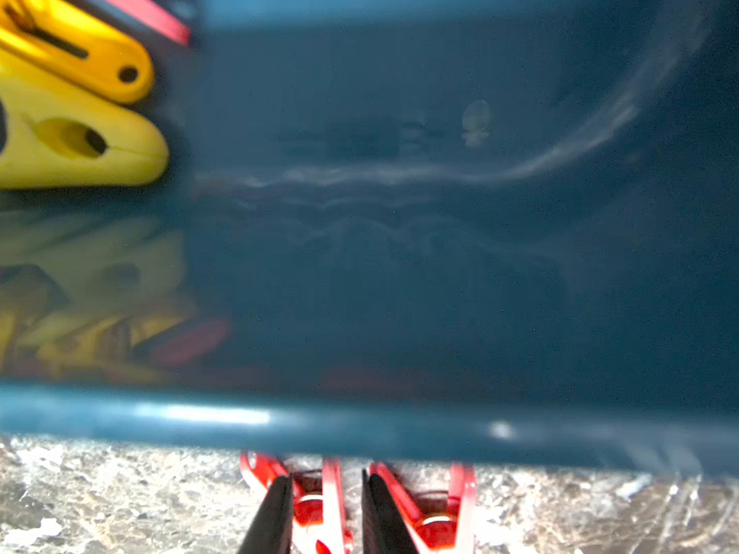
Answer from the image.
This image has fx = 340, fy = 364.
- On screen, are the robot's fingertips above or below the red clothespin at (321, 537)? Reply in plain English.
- In the frame, the robot's fingertips are above the red clothespin at (321, 537).
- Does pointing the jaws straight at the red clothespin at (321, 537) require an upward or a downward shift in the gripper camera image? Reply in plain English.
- Down in the wrist-cam view.
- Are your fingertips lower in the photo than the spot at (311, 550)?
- No.
